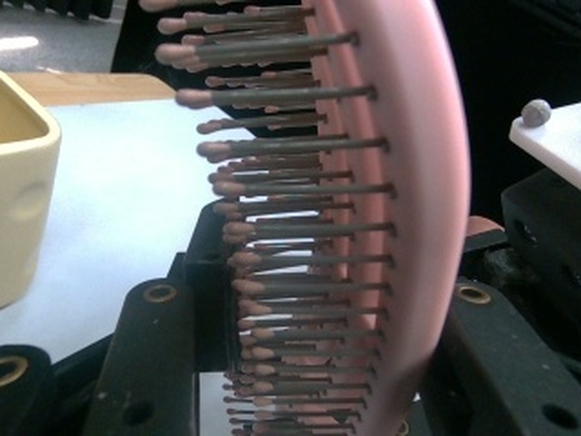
Measured from the camera, the spot at (505, 91) is 94.1cm away.
Of the two, the spot at (354, 306) and the spot at (57, 51), the one nearest the camera is the spot at (354, 306).
A straight line from the spot at (40, 129) to the spot at (57, 51) would be 195.4cm long.
The distance from the camera to the spot at (373, 157) is 6.2cm.
The range offset of the spot at (222, 409) beyond the spot at (365, 37) is 17.3cm.
Looking through the camera, the spot at (40, 129) is about 16.8cm away.
Between the spot at (505, 91) and the spot at (354, 306), the distance is 103.6cm.
